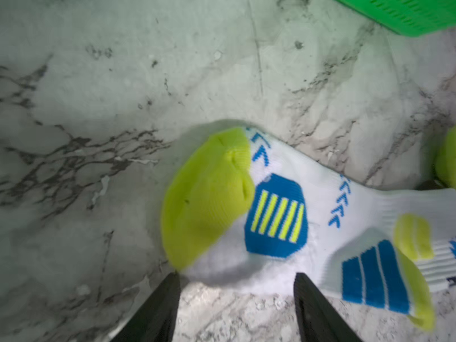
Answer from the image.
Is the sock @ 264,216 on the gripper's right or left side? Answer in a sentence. For alignment with the sock @ 264,216, the direction of travel is right.
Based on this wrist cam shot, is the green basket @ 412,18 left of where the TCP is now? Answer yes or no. no
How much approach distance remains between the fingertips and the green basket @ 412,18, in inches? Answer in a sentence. The forward distance from the fingertips along the gripper's pointing direction to the green basket @ 412,18 is 4.8 inches.
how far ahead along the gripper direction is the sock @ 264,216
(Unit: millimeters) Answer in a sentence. Projected onto the approach axis, the distance from the fingertips to the sock @ 264,216 comes to 20 millimeters.
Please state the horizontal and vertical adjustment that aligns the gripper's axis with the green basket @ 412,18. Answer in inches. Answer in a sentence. To line the gripper up with the green basket @ 412,18 in its own frame, it should move 5.5 inches to the right and 4.8 inches up.
